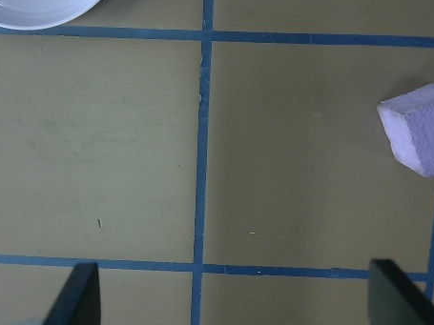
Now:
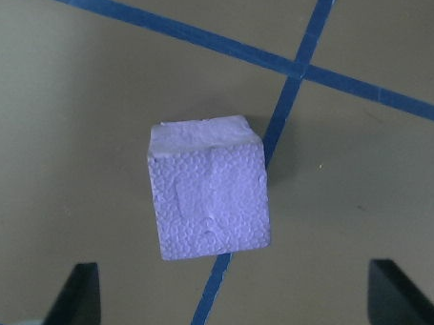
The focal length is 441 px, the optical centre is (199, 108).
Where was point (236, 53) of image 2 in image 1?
[419, 44]
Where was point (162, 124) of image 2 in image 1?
[383, 102]
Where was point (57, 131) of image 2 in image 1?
[315, 124]
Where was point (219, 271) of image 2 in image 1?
out of view
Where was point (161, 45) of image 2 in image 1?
[370, 52]
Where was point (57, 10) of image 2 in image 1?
[302, 49]
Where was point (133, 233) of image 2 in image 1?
[377, 181]
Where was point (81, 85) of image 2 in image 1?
[325, 91]
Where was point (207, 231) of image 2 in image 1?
out of view
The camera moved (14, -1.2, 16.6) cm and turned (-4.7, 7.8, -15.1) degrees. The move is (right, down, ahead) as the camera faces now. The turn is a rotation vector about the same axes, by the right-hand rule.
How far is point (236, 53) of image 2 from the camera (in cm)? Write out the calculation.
In image 1: (419, 44)
Lens distortion: small
Without the rotation = (419, 44) rotated by (4.7, -7.8, 15.1) degrees = (364, 61)
Parallax in x = 364 − 236 = 128 px
Pixels from centre = 364 − 199 = 165 px
Depth = (focal length × move right − pixels from centre × move ahead) / parallax = (441 × 14 − 165 × 16.6) / 128 = (6174 − 2739) / 128 = 3435 / 128 = 26.8 cm
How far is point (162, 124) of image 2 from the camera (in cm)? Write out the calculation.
In image 1: (383, 102)
Lens distortion: small
Without the rotation = (383, 102) rotated by (4.7, -7.8, 15.1) degrees = (317, 106)
Parallax in x = 317 − 162 = 155 px
Pixels from centre = 317 − 199 = 118 px
Depth = (focal length × move right − pixels from centre × move ahead) / parallax = (441 × 14 − 118 × 16.6) / 155 = (6174 − 1958.8) / 155 = 4215.2 / 155 = 27.2 cm
